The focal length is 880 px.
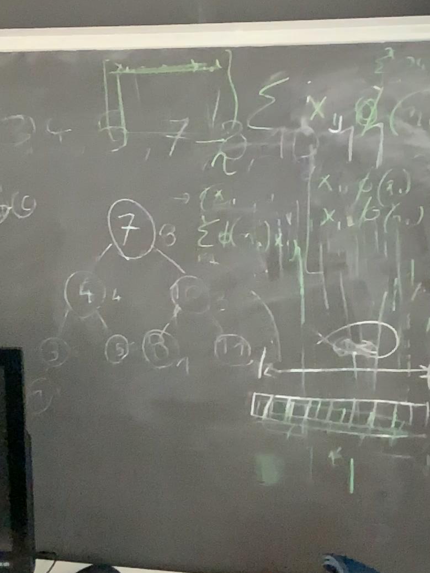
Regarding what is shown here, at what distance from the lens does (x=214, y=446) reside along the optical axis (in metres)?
1.53

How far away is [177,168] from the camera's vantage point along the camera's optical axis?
1.41 m

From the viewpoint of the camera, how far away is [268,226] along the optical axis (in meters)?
1.41

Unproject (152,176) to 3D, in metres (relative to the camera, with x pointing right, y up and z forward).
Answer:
(-0.10, 0.18, 1.42)

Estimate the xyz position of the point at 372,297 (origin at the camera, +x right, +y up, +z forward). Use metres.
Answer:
(0.25, -0.02, 1.42)

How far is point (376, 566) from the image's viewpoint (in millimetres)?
1539

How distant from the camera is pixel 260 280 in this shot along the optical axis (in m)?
1.44

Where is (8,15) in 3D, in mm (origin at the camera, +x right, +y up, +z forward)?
(-364, 476, 1505)

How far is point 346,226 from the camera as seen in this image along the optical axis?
4.56 ft

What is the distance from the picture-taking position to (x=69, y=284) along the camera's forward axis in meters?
1.50

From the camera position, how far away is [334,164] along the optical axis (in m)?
1.37

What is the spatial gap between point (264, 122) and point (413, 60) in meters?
0.24

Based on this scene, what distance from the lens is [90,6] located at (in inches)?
58.3

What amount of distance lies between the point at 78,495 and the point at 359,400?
0.54 meters
